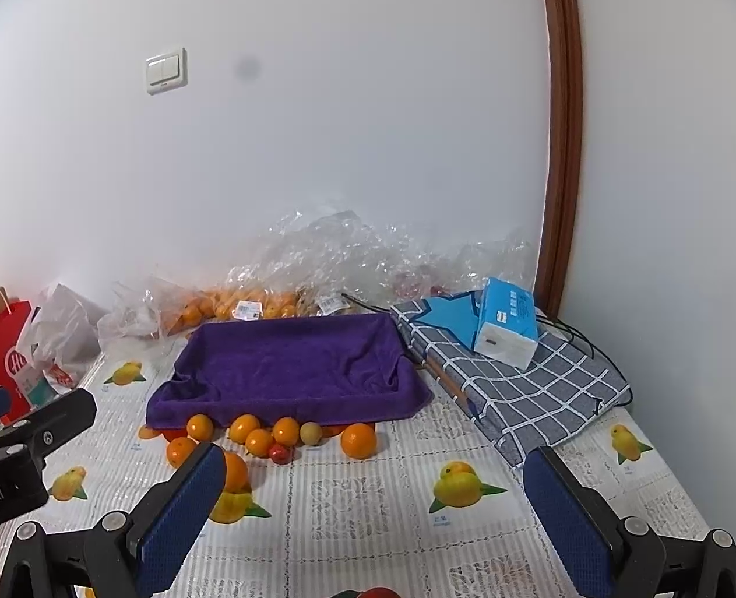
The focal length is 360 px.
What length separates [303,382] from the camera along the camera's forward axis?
49.3cm

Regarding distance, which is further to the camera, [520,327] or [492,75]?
[492,75]

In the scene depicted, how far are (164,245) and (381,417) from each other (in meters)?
0.597

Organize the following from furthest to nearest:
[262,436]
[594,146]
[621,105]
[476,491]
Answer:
[594,146] > [621,105] > [262,436] > [476,491]

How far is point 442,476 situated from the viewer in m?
0.350

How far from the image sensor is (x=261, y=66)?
568 mm

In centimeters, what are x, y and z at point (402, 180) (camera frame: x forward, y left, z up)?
(69.1, -6.8, 23.8)

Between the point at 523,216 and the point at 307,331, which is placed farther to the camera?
the point at 523,216

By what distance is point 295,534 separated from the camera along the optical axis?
28.5cm

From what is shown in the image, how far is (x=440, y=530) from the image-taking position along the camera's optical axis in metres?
0.286

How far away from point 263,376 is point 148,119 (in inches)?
22.91

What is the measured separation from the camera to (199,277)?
28.58 inches

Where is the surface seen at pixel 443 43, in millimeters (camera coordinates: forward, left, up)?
(573, -143, 517)

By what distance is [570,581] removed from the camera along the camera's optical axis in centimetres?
21.3

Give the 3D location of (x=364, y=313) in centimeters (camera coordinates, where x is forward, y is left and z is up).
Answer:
(59.7, 0.6, -2.4)

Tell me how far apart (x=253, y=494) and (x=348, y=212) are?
0.544m

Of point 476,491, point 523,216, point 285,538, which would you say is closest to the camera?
point 285,538

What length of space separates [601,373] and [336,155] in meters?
0.598

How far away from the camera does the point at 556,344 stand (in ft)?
1.703

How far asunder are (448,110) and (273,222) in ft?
1.370

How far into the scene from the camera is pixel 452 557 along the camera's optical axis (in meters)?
0.258

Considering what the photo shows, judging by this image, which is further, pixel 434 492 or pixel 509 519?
pixel 434 492

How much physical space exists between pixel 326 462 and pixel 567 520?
0.344m
